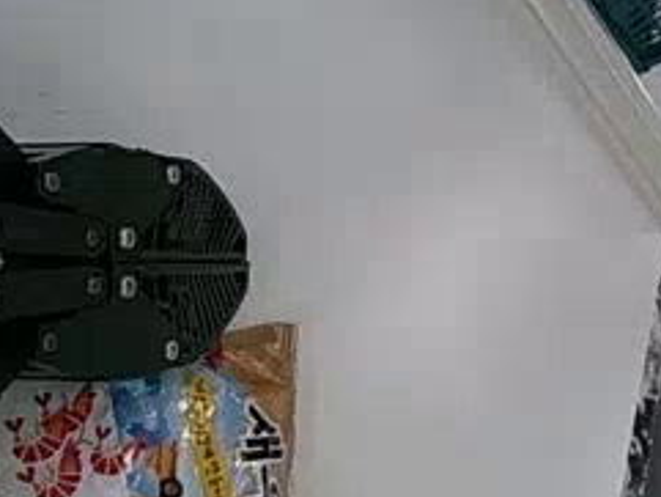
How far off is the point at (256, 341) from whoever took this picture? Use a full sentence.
The distance from the camera to the point at (256, 341) is 228 mm.
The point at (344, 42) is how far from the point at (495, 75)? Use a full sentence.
From the point at (495, 75) to the point at (344, 42) it is 110 mm.
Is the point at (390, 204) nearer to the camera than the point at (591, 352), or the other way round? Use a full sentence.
In the comparison between the point at (591, 352) and the point at (390, 204), the closer to the camera is the point at (390, 204).
